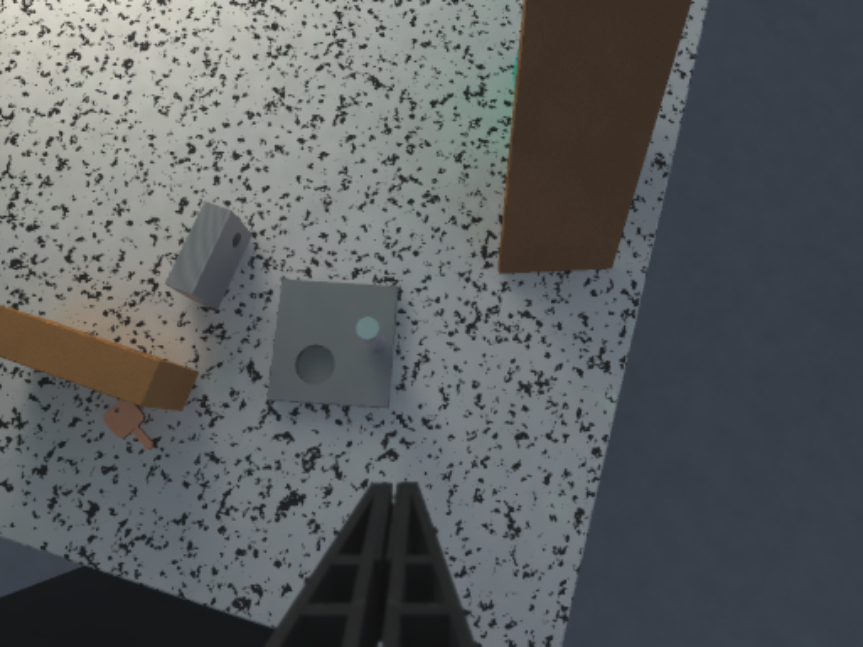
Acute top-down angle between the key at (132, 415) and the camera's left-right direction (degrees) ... 46 degrees
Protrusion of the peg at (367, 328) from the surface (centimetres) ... 6.4 centimetres
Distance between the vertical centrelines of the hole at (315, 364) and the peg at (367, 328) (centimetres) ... 5.2 centimetres
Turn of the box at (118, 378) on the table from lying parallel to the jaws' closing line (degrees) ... 19 degrees
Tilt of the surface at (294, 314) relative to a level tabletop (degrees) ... 0 degrees
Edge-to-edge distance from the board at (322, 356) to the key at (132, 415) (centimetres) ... 9.8 centimetres
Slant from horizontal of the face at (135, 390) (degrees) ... 1 degree
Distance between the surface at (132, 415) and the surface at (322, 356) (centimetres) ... 15.9 centimetres
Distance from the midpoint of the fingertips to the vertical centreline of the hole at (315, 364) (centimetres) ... 11.2 centimetres
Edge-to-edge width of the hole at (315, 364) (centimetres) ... 3.2 centimetres
